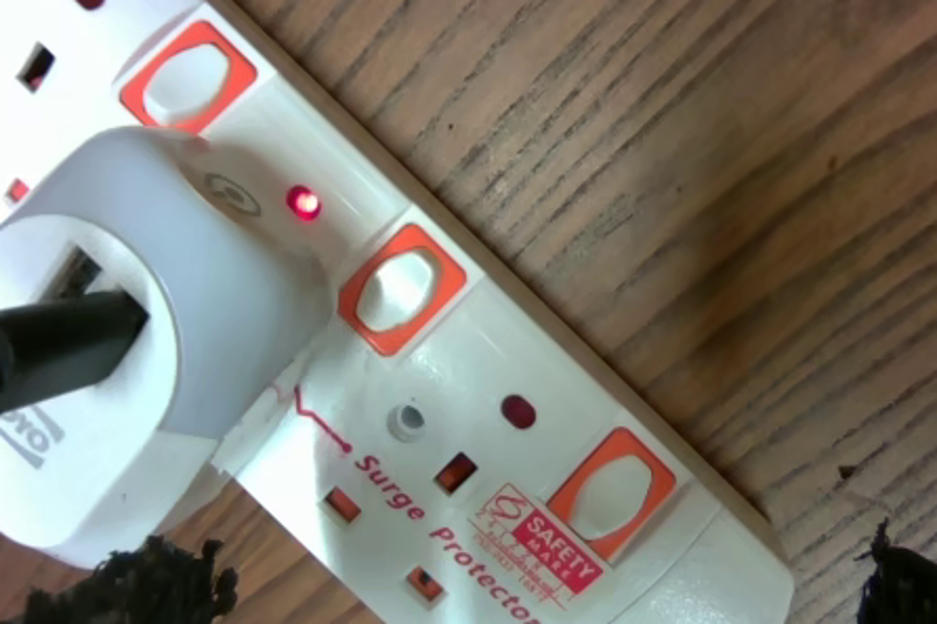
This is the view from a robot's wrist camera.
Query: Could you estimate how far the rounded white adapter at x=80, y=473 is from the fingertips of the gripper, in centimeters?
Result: 6.9
